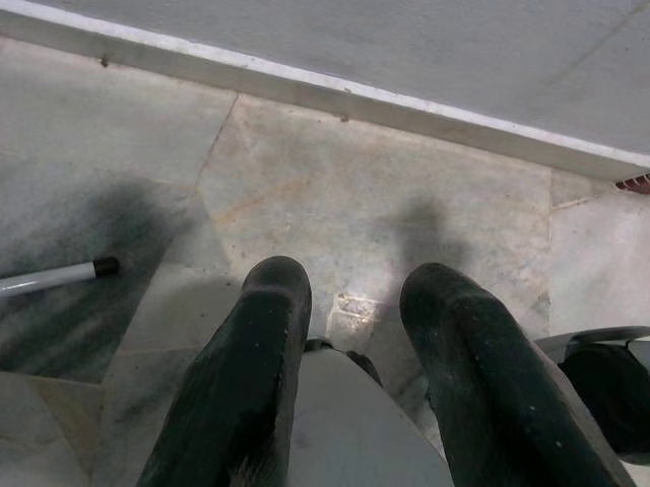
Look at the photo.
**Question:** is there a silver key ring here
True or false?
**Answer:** False.

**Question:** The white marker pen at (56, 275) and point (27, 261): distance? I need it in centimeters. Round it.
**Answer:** 8 cm.

